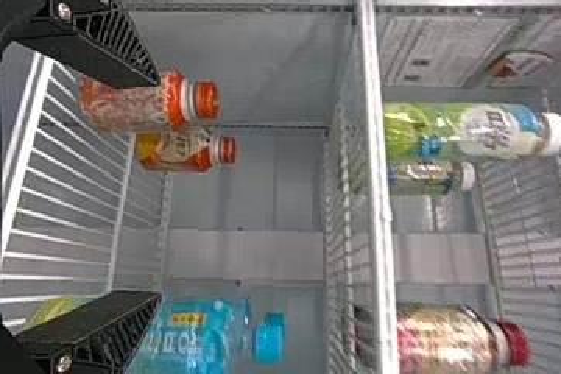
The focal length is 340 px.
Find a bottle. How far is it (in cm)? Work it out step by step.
Location: (158, 108)
Endpoints: (81, 104), (217, 98)
Apparent size = √((217 − 81)² + (104 − 98)²) = 136 px
True size ≈ 13.1 cm
Distance = focal length × true size ÷ apparent size = 340 × 13.1 ÷ 136 = 32.8 cm
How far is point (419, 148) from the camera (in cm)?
29.9
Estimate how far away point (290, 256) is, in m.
0.577
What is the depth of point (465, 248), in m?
0.573
